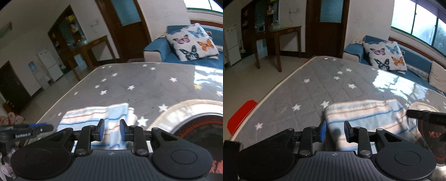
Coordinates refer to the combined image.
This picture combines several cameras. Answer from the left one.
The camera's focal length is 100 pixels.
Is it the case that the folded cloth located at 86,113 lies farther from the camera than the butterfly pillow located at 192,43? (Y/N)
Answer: N.
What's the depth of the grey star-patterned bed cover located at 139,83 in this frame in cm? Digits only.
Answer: 32
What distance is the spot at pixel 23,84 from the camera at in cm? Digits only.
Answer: 298
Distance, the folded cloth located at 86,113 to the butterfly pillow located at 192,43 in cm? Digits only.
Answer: 128
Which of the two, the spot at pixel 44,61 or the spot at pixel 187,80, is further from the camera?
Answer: spot at pixel 44,61
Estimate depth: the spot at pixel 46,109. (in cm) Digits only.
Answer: 208
